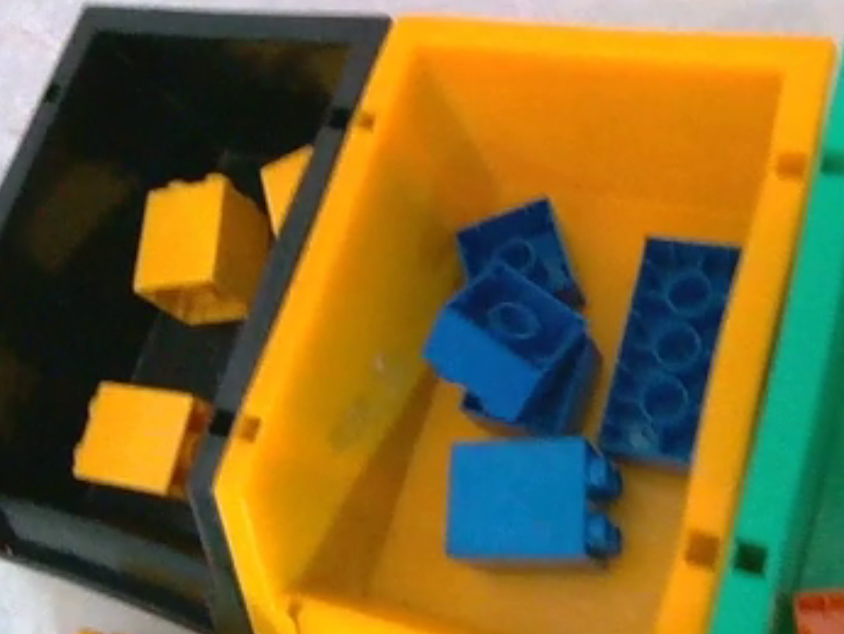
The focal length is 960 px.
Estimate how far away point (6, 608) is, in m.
0.343
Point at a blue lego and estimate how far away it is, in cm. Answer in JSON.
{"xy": [654, 401], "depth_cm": 26.5}
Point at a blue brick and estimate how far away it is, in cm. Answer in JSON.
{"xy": [503, 335], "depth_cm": 26.3}
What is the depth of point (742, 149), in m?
0.250
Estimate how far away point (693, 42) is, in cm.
23.4
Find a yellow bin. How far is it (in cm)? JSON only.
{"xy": [650, 132], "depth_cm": 25.7}
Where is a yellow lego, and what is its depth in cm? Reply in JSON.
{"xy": [206, 242], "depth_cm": 32.3}
